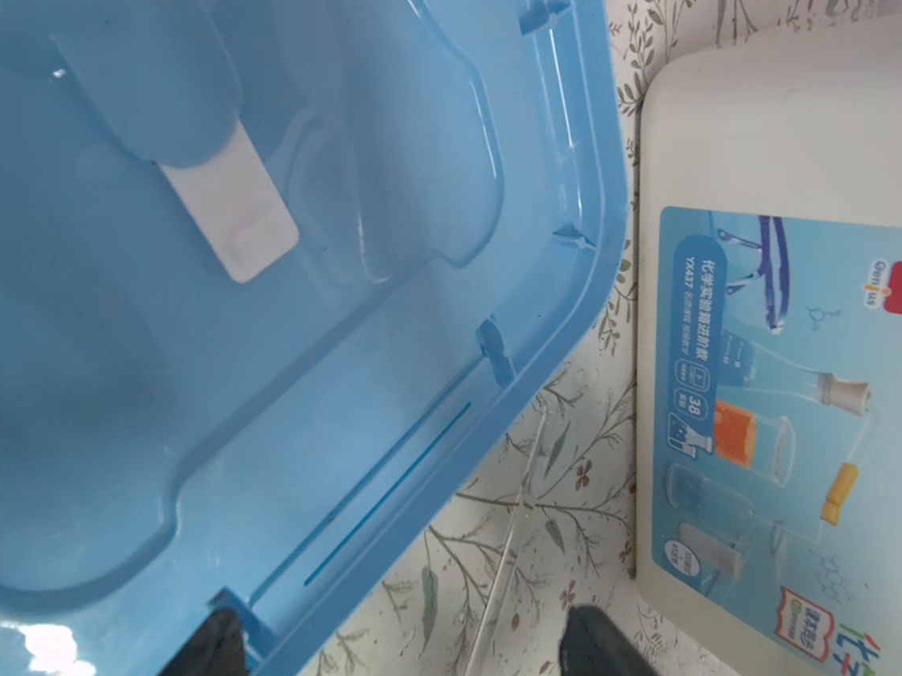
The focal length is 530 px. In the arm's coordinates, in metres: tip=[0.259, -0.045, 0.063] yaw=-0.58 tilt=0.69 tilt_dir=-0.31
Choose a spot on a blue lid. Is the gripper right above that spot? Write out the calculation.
Blue lid: at (161, 162)
Spot straight below the gripper: (268, 493)
Offset right in the image ≈ -0.016 m
Offset up in the image ≈ 0.076 m
Image right, in the arm's axes = (cos(yaw), sin(yaw)) = (cos(-0.58), sin(-0.58)) = (0.836, -0.548)
Image up, in the arm's axes = (-sin(yaw), cos(yaw)) = (0.548, 0.836)
Move = offset right × image right + offset up × image up = -0.016 × (0.836, -0.548) + 0.076 × (0.548, 0.836) = (0.028, 0.072) m
Target = tip + move = (0.259, -0.045) + (0.028, 0.072) = (0.287, 0.027) m
Length of the move = √(0.028² + 0.072²) = 0.077 m
Lined up (within 0.02 m)? 0.077 ≥ 0.02, so no
